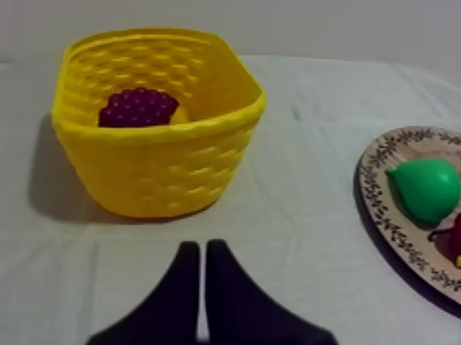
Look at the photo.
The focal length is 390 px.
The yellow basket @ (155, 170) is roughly seventeen centimetres across.
